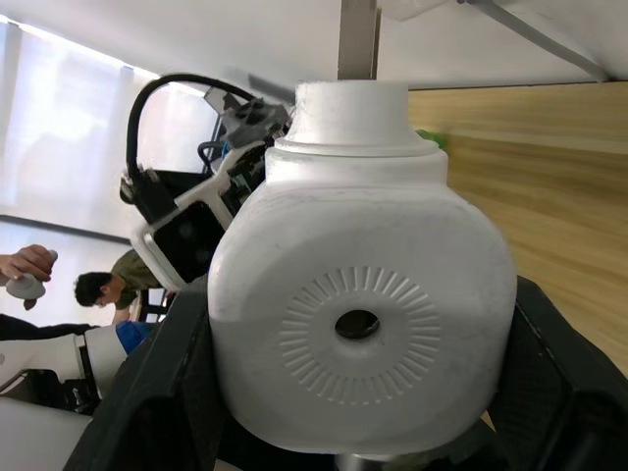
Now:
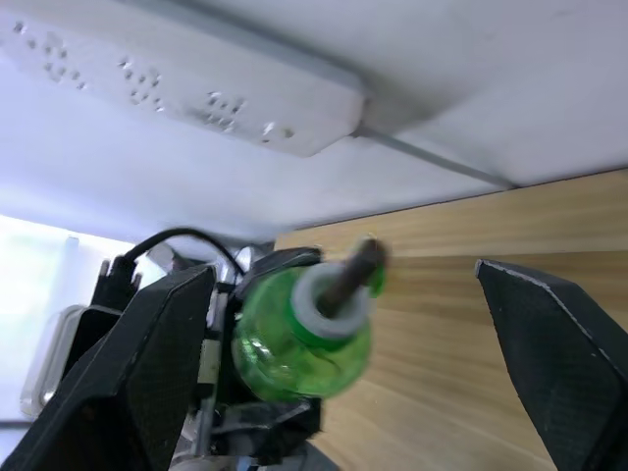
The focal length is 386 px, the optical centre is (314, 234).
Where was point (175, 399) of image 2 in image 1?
on the gripper
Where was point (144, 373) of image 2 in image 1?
on the gripper
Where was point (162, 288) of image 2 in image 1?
on the gripper
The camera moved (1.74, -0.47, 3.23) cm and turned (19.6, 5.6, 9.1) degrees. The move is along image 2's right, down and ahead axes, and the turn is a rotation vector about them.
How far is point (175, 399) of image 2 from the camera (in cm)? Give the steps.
In image 1: it moves with the camera, so can't triangulate
Depth ~ 7.5 cm
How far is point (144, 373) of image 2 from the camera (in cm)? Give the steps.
In image 1: it moves with the camera, so can't triangulate
Depth ~ 6.4 cm
